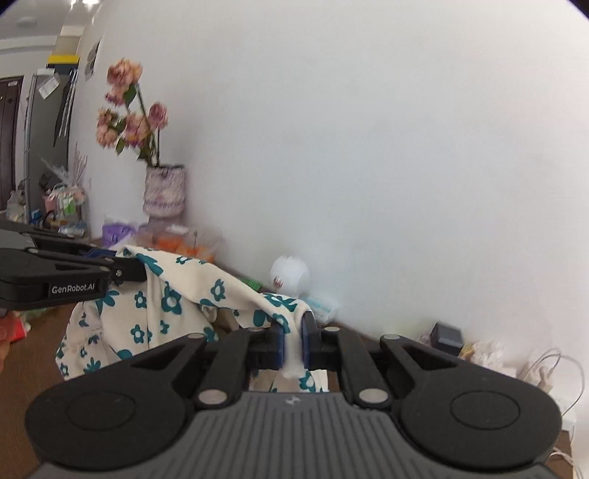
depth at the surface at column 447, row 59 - 346 millimetres
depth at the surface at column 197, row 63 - 674 millimetres
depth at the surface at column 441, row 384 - 55 millimetres
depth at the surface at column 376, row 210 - 500 millimetres
